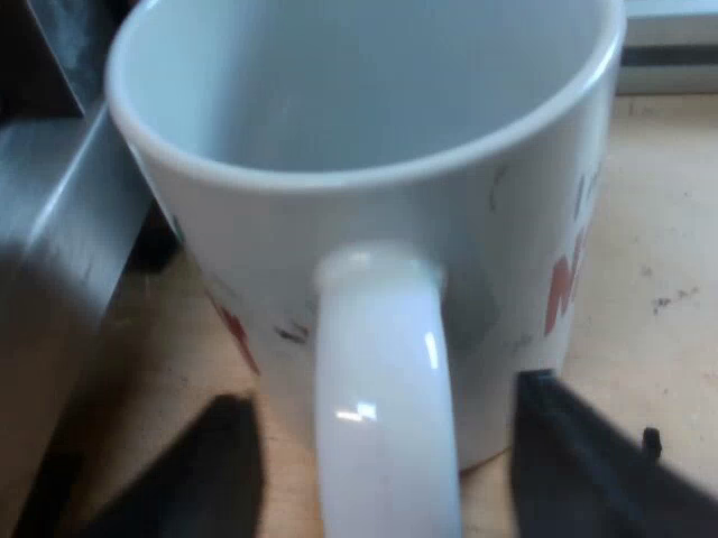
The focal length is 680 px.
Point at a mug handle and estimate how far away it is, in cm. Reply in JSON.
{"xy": [381, 381], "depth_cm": 8.3}
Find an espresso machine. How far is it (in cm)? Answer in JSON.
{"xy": [62, 224], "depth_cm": 15.9}
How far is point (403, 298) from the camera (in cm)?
8.9
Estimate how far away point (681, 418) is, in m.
0.162
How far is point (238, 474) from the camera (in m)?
0.105
